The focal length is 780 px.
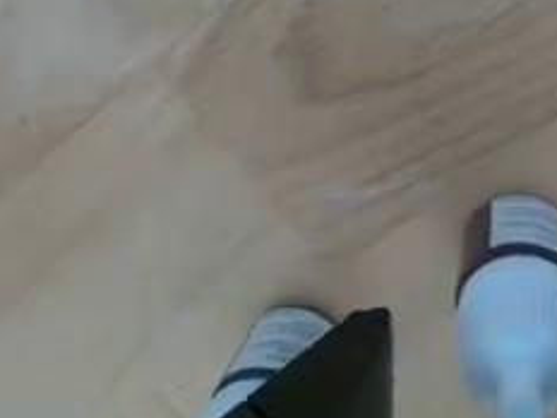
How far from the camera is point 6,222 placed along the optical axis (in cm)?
15.4

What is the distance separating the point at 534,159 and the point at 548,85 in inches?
0.49

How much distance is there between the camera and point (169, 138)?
13.8cm

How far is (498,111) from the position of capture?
0.120 m

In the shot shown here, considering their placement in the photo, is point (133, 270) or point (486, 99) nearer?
point (486, 99)

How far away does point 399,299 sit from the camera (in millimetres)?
137

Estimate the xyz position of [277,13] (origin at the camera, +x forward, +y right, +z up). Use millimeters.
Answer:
(125, 0, 31)

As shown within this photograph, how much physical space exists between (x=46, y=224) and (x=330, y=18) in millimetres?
66

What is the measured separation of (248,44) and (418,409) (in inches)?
2.88

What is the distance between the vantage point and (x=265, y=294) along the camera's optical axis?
0.144 metres

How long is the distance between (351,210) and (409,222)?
0.010 meters

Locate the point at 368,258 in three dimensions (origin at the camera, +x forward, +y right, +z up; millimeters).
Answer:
(136, 16, -9)

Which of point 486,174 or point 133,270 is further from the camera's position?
point 133,270

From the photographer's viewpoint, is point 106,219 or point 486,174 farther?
point 106,219

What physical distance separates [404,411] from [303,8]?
7.6 centimetres

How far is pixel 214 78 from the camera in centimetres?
13.2

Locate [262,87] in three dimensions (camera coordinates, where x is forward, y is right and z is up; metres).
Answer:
(0.130, -0.002, 0.020)

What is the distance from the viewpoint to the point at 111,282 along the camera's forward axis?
0.152 meters

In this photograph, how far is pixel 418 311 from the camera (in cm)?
13.7

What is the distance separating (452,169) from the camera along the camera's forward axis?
0.412 ft
